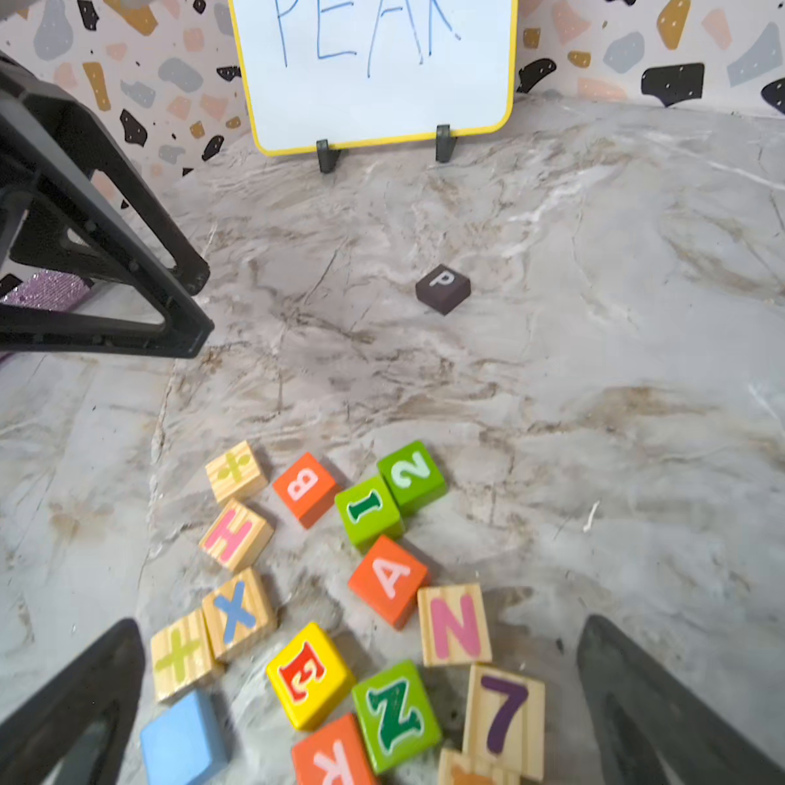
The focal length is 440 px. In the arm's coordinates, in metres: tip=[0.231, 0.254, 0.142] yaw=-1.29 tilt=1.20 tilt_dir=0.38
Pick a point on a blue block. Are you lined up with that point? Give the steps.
Blue block: at (182, 740)
Spot straight below the gripper: (427, 718)
Offset right in the picture ≈ -0.110 m
Offset up in the picture ≈ -0.005 m
Picture right, in the arm's axes = (cos(yaw), sin(yaw)) = (cos(-1.29), sin(-1.29)) = (0.277, -0.961)
Picture up, in the arm's axes = (-sin(yaw), cos(yaw)) = (0.961, 0.277)
Move = offset right · picture right + offset up · picture up = -0.110 · (0.277, -0.961) + (-0.005) · (0.961, 0.277) = (-0.035, 0.104) m
Goal = tip + move = (0.231, 0.254) + (-0.035, 0.104) = (0.196, 0.358) m
Distance to move = √((-0.035)² + 0.104²) = 0.110 m
Lined up (within 0.02 m)? 0.110 ≥ 0.02, so no
